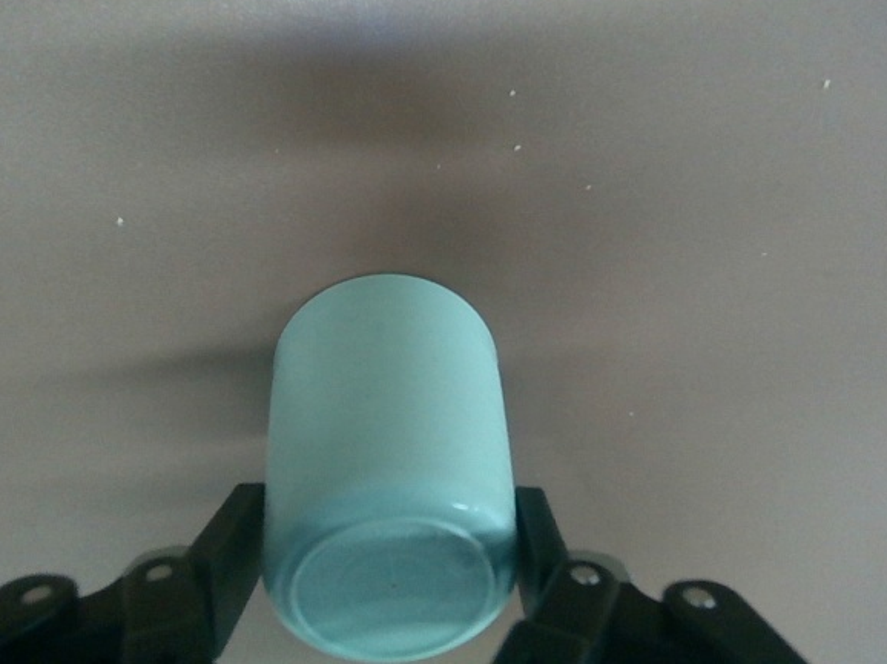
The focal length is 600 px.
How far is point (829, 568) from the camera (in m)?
0.257
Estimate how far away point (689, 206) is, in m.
0.180
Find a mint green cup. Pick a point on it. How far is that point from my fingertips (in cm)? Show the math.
Where the fingertips would meet: pixel (394, 514), depth ≈ 16.4 cm
Mint green cup: pixel (390, 549), depth ≈ 12.3 cm
Ahead = object depth - fingertip depth = 12.3 - 16.4 = -4.1 cm
Right of the fingertips ≈ 0.2 cm
Down from the fingertips ≈ -0.7 cm
Straight-line distance = √(ahead² + right² + down²) = √((-4.1)² + 0.2² + (-0.7)²) = 4.2 cm
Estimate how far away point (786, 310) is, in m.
0.198
